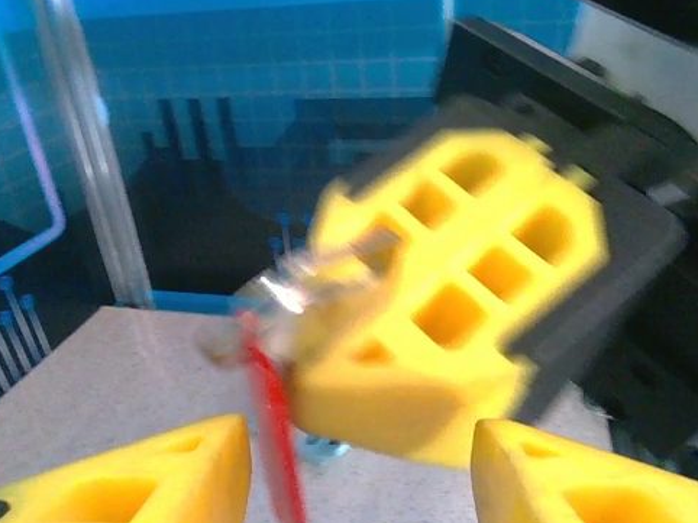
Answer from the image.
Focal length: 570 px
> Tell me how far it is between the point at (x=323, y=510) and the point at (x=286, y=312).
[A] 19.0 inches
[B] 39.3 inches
A
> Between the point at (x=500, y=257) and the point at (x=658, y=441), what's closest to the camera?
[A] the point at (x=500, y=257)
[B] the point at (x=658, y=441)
A
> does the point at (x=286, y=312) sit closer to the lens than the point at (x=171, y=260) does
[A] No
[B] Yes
B
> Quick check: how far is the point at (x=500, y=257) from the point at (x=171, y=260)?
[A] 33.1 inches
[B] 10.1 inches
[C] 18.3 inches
A
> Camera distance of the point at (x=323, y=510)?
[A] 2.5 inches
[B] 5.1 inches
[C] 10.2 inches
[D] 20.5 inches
D
